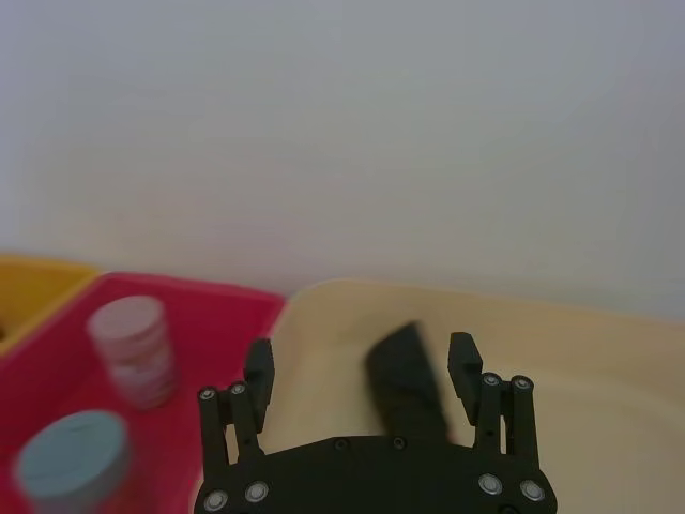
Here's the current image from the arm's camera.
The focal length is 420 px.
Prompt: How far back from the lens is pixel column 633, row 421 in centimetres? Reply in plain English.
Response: That's 35.0 cm.

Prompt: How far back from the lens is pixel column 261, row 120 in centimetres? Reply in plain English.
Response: That's 37.9 cm.

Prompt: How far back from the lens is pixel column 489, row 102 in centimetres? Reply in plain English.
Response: That's 33.9 cm.

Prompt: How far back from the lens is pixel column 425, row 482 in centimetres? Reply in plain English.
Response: That's 9.8 cm.

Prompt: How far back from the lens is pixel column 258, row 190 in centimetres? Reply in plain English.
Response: That's 42.3 cm.

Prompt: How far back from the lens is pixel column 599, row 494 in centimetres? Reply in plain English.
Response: That's 29.8 cm.

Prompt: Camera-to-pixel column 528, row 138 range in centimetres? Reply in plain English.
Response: The depth is 35.0 cm.

